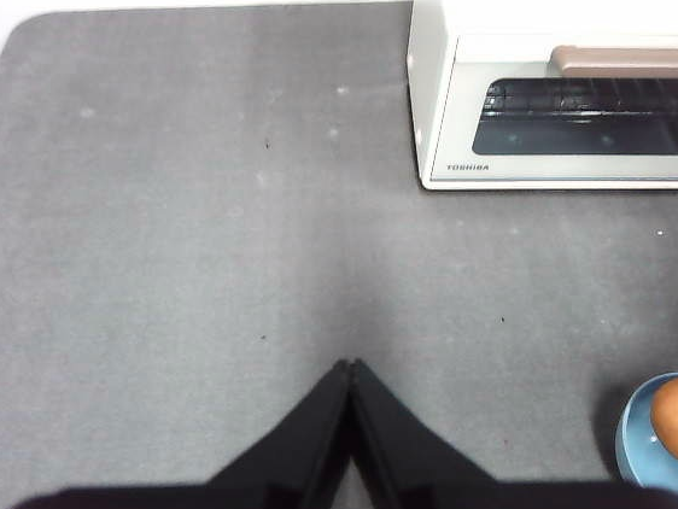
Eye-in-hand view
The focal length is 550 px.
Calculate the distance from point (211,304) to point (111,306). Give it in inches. 3.5 in.
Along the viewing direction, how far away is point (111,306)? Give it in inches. 19.7 in.
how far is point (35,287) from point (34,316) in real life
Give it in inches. 1.2 in.
